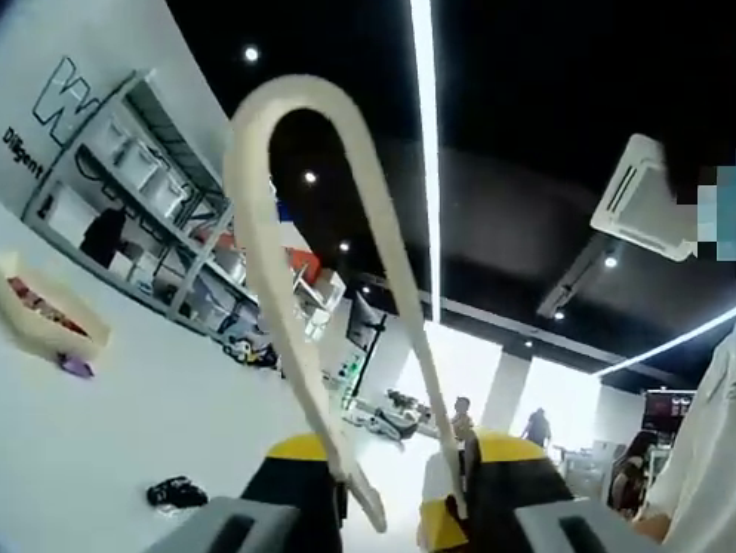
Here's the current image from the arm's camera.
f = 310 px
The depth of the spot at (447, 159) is 268 centimetres.
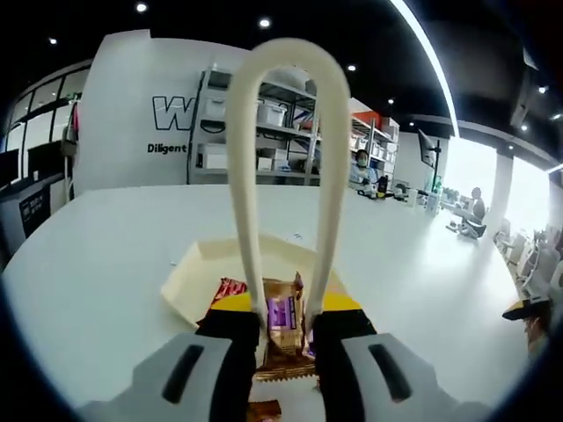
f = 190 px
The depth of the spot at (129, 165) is 162 centimetres.
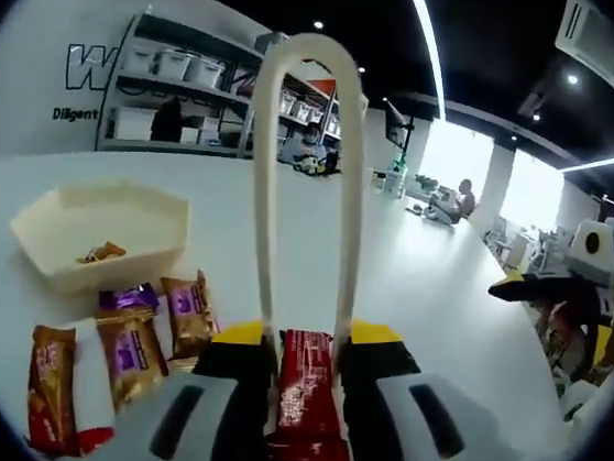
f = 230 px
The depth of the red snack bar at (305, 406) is 7 centimetres.
